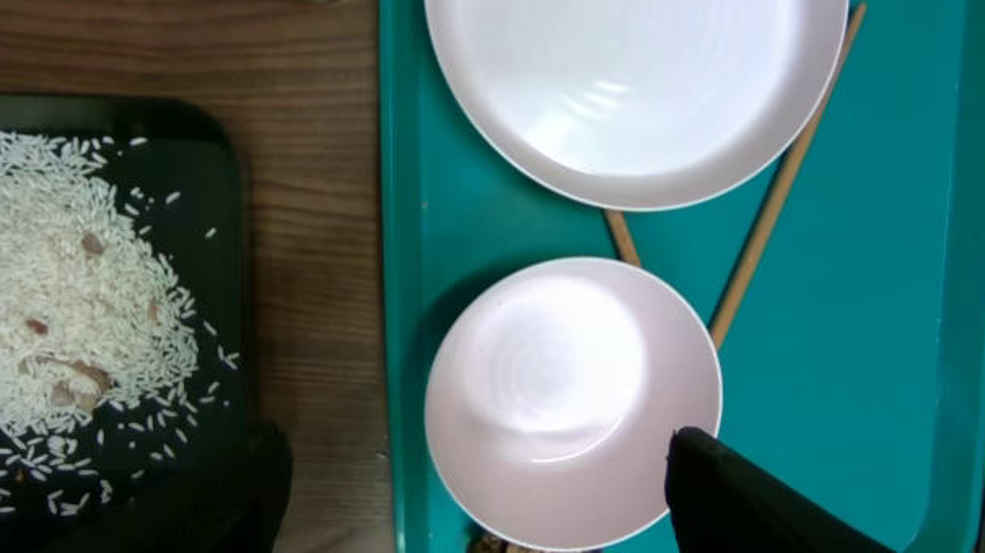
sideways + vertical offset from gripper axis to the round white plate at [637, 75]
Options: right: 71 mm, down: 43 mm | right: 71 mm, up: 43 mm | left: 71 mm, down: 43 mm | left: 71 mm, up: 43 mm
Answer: right: 71 mm, up: 43 mm
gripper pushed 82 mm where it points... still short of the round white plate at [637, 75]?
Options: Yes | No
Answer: Yes
